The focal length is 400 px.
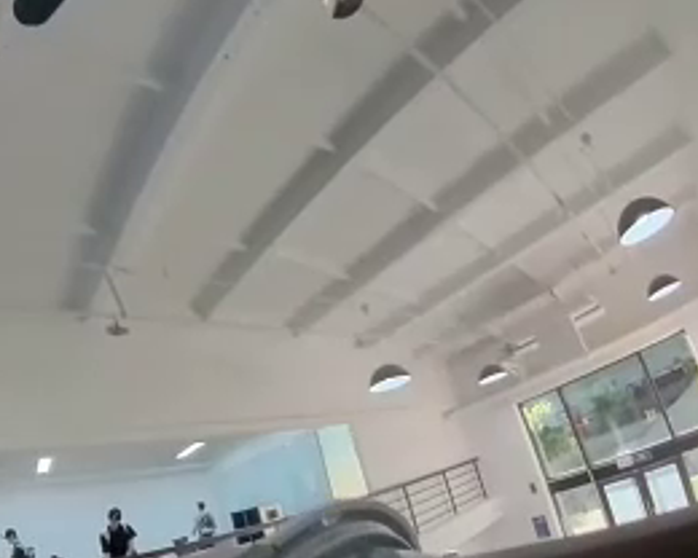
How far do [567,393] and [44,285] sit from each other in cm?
716.4

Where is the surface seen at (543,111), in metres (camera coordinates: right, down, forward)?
(1.841, -1.644, 3.656)

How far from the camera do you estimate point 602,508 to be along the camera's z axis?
5.145 m

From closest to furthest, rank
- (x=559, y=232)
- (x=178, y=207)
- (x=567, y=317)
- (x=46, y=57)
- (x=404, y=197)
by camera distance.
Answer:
(x=46, y=57), (x=178, y=207), (x=404, y=197), (x=559, y=232), (x=567, y=317)

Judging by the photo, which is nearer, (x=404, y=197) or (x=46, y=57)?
(x=46, y=57)

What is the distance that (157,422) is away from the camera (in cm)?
396.0

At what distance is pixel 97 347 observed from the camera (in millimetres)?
3922

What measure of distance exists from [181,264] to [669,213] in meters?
4.512

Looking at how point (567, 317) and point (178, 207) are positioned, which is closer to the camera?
point (178, 207)

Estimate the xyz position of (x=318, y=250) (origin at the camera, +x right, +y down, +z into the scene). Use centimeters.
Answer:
(-35.3, -33.0, 467.8)

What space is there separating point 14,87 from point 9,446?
10.314 ft

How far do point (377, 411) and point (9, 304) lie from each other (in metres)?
5.003

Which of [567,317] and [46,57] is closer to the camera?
[46,57]

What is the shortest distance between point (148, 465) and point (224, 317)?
7.111ft

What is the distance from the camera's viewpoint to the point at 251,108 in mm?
2971

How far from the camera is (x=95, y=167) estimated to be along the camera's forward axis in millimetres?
2751

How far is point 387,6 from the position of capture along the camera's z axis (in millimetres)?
2610

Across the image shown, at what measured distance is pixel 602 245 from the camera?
213.13 inches

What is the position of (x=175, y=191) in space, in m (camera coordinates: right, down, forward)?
(-1.463, -0.779, 3.315)

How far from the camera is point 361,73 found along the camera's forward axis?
3050mm

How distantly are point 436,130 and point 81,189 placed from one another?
9.956 feet

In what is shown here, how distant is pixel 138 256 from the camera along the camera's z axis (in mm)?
3469

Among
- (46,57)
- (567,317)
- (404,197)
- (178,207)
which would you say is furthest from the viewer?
(567,317)
